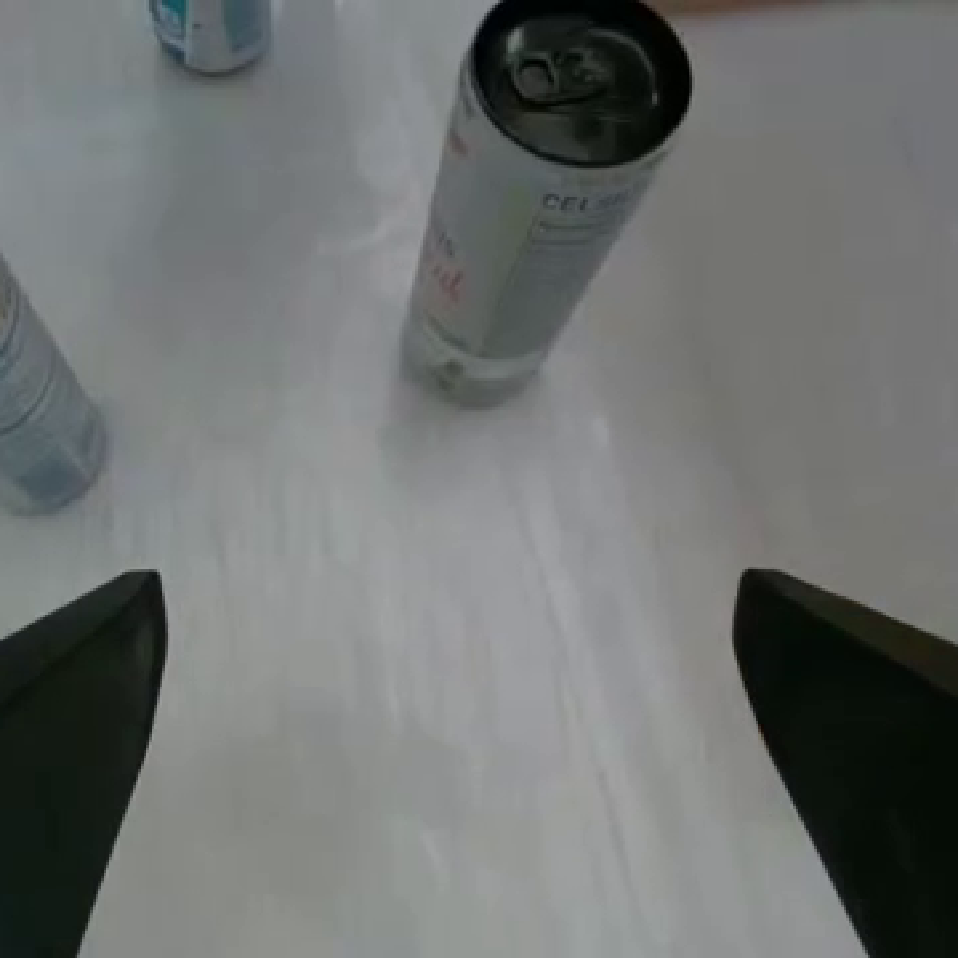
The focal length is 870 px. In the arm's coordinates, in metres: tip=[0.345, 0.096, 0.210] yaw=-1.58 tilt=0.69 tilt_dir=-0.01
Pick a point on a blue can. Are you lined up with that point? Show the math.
Blue can: pixel (230, 38)
Where the gripper would land if lowered vertically: (401, 722)
Offset right in the picture: about -0.070 m
Offset up in the picture: about 0.270 m
Picture right, in the arm's axes = (cos(yaw), sin(yaw)) = (cos(-1.58), sin(-1.58)) = (-0.009, -1.000)
Picture up, in the arm's axes = (-sin(yaw), cos(yaw)) = (1.000, -0.009)
Move = offset right * picture right + offset up * picture up = -0.070 * (-0.009, -1.000) + 0.270 * (1.000, -0.009) = (0.271, 0.068) m
Goal = tip + move = (0.345, 0.096) + (0.271, 0.068) = (0.616, 0.164) m
Distance to move = sqrt(0.271^2 + 0.068^2) = 0.279 m
Lined up (within 0.02 m)? 0.279 >= 0.02, so no
